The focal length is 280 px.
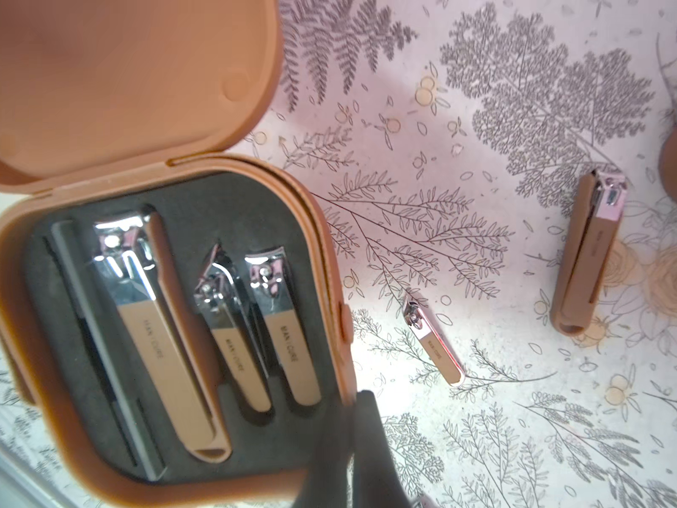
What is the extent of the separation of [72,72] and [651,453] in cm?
32.5

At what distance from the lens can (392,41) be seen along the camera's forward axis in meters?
0.176

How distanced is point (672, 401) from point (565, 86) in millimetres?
184

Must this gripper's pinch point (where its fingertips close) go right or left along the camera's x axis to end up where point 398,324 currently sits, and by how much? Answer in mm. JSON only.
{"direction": "right", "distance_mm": 35}

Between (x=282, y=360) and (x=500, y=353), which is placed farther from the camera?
(x=500, y=353)

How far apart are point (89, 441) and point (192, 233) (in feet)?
0.277

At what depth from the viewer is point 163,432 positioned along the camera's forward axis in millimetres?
108

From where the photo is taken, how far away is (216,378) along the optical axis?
0.332 ft

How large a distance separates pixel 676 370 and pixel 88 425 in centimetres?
29.3

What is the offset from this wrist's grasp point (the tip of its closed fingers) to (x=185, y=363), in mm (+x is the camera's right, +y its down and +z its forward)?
(-55, -16, 2)

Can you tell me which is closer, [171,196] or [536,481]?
[171,196]

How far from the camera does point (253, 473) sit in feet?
0.358

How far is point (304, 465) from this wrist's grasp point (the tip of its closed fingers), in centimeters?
3.0

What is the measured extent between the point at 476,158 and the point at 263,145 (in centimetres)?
13.7

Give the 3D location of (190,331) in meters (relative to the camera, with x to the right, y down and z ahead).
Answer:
(-0.049, 0.024, 0.097)

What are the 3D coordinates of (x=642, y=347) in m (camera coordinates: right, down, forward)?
(0.180, 0.051, 0.162)

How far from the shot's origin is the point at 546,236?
0.168 m

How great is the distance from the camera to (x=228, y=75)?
0.291 feet

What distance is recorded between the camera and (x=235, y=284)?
93 mm

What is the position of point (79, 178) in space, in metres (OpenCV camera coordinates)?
(-0.076, -0.021, 0.087)

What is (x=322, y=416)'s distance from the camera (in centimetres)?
9.9

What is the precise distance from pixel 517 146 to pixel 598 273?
0.081m

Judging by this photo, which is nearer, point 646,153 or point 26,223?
point 26,223

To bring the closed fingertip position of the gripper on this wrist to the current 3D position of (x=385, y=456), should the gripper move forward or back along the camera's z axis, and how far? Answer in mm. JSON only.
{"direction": "back", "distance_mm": 28}

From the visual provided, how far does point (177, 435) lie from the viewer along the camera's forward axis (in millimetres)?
106
